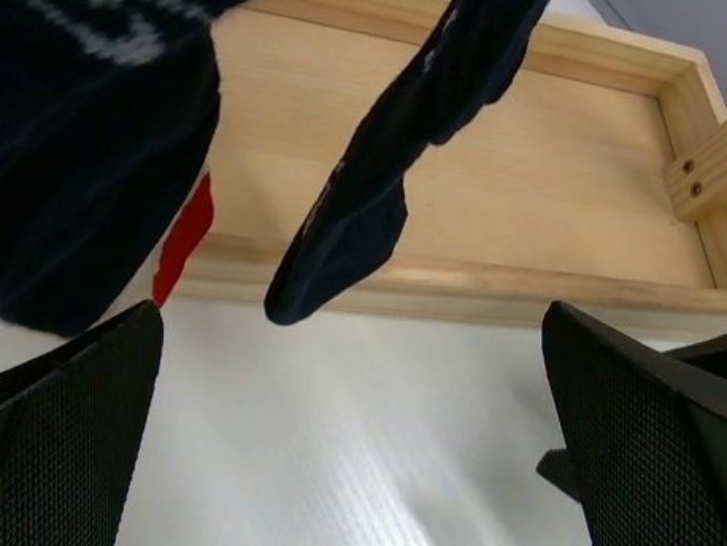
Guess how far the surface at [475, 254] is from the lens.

Looks like 15.6 inches.

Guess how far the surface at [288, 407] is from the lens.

Looks like 12.8 inches.

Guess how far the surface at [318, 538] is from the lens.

Looks like 11.9 inches.

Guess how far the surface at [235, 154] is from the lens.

Looks like 14.7 inches.

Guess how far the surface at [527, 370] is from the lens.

Looks like 14.9 inches.

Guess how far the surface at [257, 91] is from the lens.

Looks like 15.7 inches.

